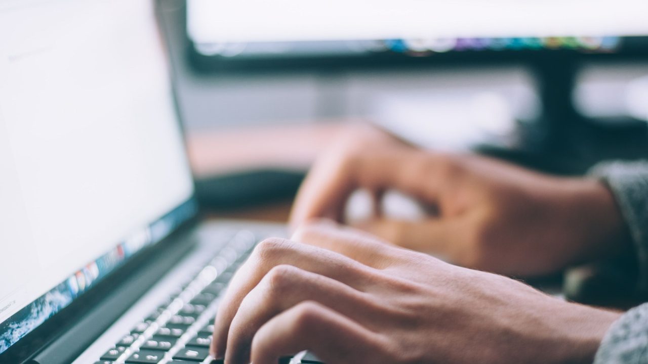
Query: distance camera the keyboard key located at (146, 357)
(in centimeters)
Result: 36.3 cm.
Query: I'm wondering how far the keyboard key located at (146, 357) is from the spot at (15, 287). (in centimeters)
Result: 6.2 cm.
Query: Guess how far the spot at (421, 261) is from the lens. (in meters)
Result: 0.375 m.
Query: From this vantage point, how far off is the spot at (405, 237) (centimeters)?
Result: 49.2 cm.
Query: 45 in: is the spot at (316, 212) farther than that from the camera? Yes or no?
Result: No.
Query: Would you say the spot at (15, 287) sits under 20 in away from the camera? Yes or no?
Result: Yes.
